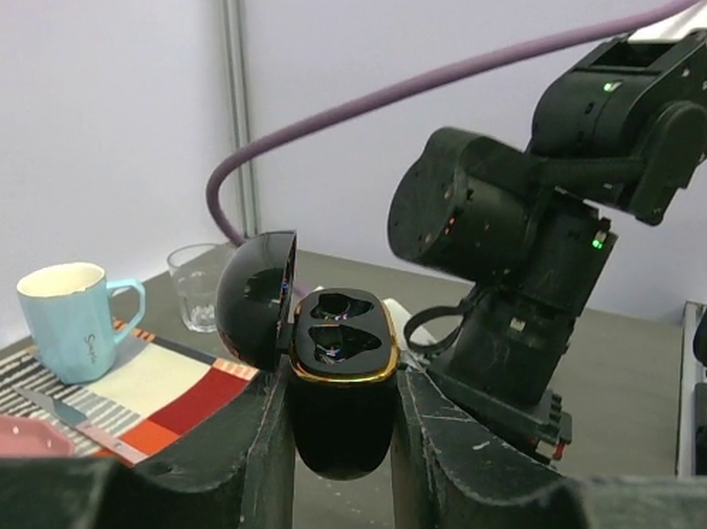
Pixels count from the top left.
Input: Depth difference? the surface at (181, 393) vs. the surface at (13, 430).
Output: It's 2.9 in deeper.
Input: farther from camera: the surface at (307, 332) or the surface at (508, 26)?
Output: Looks like the surface at (508, 26).
Input: Work out how far the surface at (426, 438) is from the camera's viewpoint.
Output: Approximately 3.4 in.
Input: Under 50 in from the camera, the surface at (428, 288)?
Output: Yep.
